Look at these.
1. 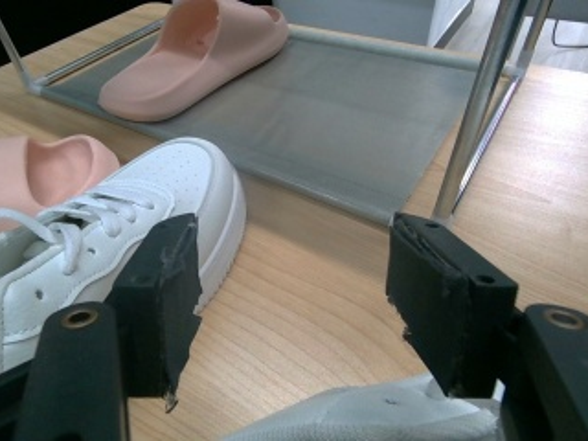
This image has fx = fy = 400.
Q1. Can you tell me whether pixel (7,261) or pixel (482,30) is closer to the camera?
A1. It looks like pixel (7,261) is nearer.

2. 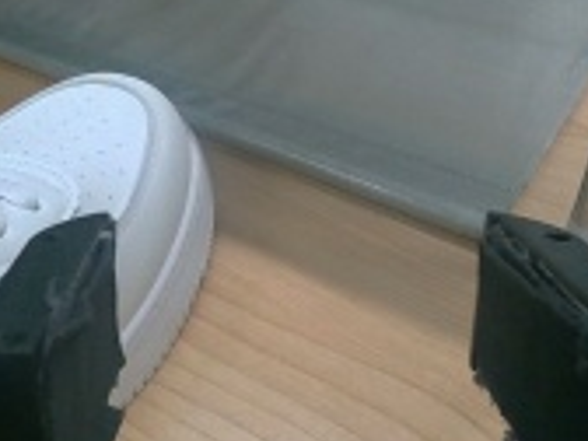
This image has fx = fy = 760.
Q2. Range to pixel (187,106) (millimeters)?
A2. The camera is 343 millimetres from pixel (187,106).

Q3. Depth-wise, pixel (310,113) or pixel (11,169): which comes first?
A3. Pixel (11,169) is nearer.

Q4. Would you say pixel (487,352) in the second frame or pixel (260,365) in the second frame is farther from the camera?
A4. Pixel (260,365) in the second frame is deeper.

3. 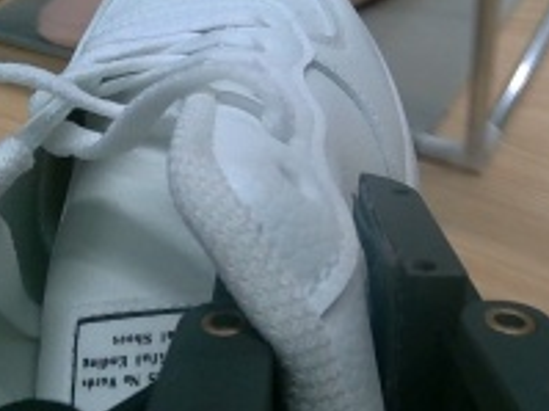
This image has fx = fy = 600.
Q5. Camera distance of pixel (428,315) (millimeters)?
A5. Estimated at 77 millimetres.

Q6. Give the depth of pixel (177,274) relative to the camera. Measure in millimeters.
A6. Somewhere near 102 millimetres.

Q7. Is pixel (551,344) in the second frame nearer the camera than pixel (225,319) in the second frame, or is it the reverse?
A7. Closer: pixel (551,344) in the second frame

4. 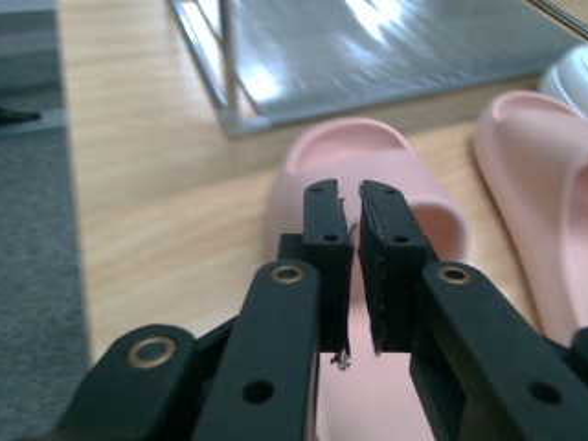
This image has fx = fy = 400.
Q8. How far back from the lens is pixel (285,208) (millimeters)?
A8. Estimated at 232 millimetres.

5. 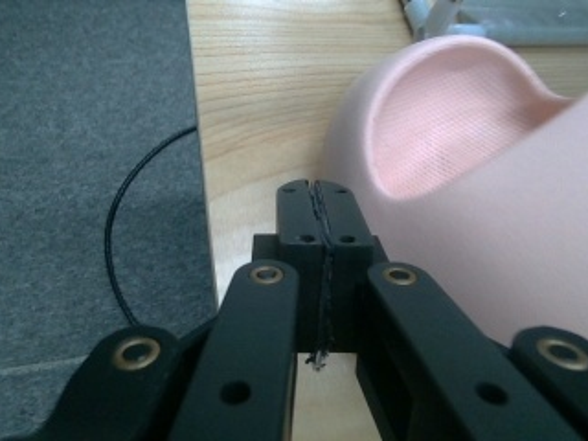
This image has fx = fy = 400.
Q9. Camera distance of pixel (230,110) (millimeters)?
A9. Around 163 millimetres.

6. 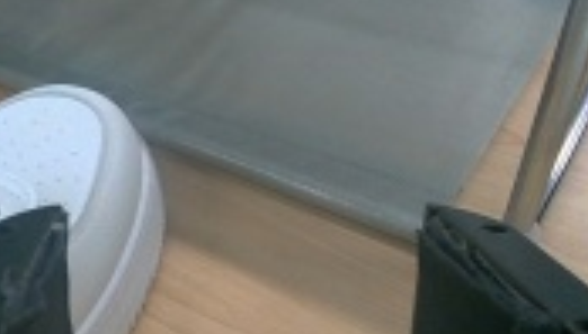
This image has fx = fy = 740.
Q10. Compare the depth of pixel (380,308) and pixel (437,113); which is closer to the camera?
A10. Pixel (380,308) is closest.

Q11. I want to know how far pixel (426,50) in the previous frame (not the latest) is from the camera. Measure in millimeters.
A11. About 142 millimetres from the camera.

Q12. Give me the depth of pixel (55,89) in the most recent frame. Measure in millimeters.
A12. That's 270 millimetres.

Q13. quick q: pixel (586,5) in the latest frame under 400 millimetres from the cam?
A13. yes

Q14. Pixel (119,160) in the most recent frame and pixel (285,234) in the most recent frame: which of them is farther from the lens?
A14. pixel (285,234) in the most recent frame

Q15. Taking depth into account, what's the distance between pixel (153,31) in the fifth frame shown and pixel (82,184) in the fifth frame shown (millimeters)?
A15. The distance is about 489 millimetres.

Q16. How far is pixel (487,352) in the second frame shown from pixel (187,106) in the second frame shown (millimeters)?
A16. 260 millimetres or so.

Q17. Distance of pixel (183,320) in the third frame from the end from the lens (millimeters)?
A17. 226 millimetres from the camera.

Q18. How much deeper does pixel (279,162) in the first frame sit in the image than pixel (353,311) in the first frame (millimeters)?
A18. It's 96 millimetres farther away.

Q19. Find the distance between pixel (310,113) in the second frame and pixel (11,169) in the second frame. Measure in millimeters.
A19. Somewhere around 151 millimetres.

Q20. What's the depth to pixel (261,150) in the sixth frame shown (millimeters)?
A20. Estimated at 329 millimetres.

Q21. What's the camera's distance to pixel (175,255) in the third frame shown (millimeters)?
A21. About 104 millimetres.

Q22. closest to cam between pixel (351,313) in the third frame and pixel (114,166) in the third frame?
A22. Closer: pixel (351,313) in the third frame

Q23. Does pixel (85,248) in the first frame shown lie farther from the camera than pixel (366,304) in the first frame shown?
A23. no

